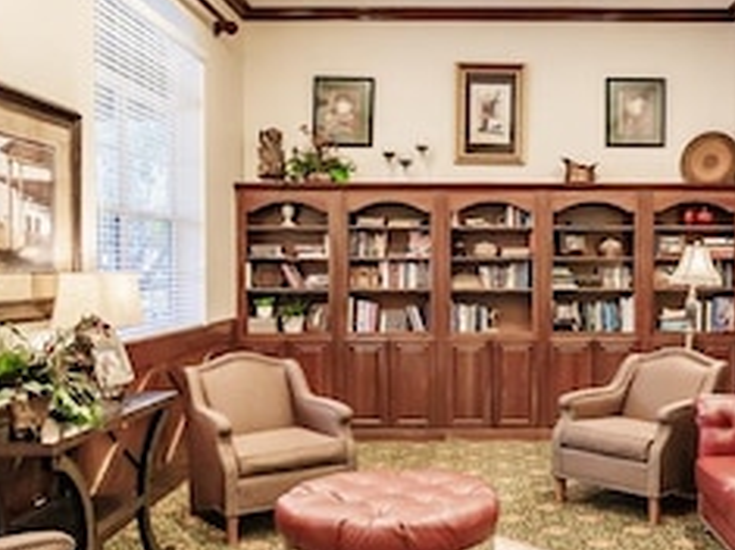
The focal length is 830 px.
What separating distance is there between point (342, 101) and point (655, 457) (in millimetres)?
3818

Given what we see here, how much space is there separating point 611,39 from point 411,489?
4420 mm

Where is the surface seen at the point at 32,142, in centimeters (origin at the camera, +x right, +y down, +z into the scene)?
(-134, -55, 374)

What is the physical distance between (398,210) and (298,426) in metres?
2.39

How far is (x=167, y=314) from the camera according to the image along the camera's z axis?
18.2 ft

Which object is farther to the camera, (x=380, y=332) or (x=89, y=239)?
(x=380, y=332)

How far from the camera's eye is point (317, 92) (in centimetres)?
667

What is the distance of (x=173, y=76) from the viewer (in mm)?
5589

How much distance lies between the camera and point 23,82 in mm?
3704

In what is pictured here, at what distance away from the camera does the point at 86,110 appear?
168 inches

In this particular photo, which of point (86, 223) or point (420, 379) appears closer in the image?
point (86, 223)

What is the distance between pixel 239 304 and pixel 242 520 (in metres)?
2.37

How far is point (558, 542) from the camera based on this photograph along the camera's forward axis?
3881mm

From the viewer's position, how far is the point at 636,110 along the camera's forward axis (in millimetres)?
6286

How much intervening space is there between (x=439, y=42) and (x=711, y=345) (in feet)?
10.3

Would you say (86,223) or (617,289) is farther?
(617,289)

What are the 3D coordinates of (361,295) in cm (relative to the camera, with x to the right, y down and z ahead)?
(1, 16, 656)

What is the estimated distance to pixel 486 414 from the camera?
620cm

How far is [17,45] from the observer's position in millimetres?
3651

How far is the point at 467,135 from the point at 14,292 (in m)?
3.84

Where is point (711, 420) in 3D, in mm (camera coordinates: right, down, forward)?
(1669, 700, 3764)
